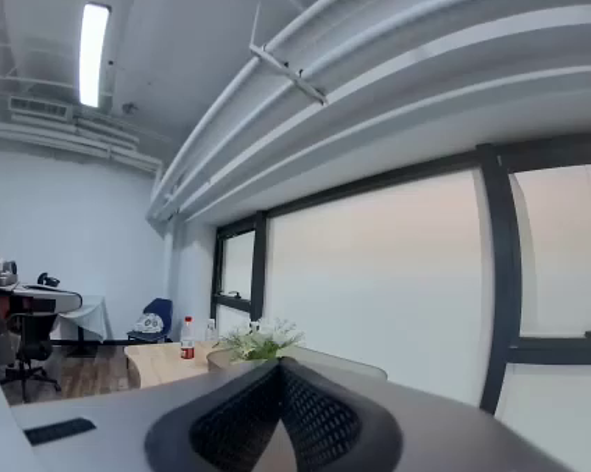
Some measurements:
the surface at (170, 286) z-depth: 99.4in
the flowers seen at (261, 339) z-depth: 17.3in
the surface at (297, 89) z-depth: 33.5in
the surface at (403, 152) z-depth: 36.4in
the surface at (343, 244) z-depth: 51.0in
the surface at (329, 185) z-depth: 52.8in
